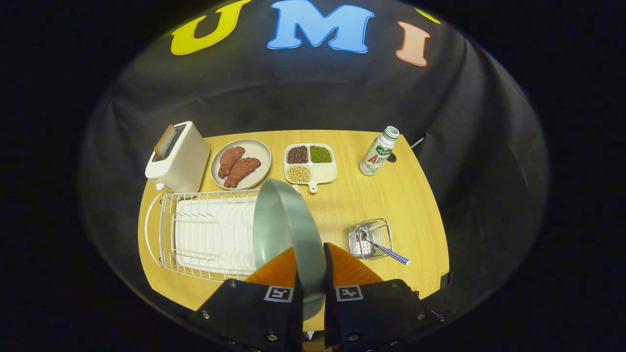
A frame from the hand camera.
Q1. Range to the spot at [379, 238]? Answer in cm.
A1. About 39.5 centimetres

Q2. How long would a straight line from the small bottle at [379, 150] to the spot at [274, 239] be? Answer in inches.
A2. About 14.2 inches

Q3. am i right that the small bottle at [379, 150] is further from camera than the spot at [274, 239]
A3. Yes

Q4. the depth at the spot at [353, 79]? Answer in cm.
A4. About 49.7 centimetres

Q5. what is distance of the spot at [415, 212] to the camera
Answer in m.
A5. About 0.467 metres

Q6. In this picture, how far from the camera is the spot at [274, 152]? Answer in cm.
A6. About 52.7 centimetres

